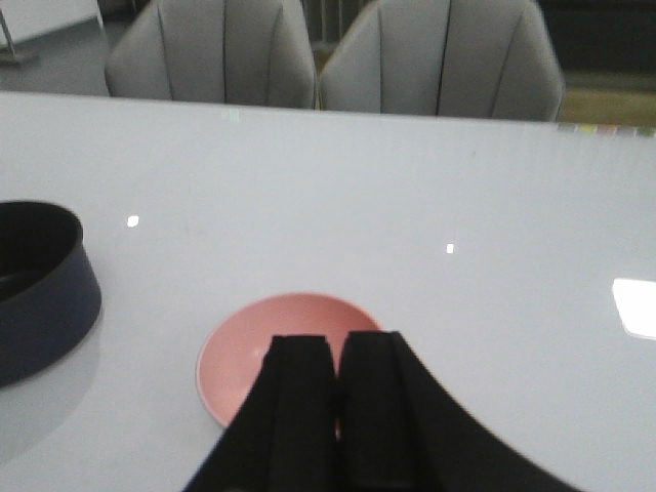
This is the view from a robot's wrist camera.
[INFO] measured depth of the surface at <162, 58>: 118 cm
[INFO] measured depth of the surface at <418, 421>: 8 cm
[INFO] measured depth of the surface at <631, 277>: 50 cm
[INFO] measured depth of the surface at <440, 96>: 111 cm
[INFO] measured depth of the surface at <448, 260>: 53 cm
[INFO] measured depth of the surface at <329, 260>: 53 cm
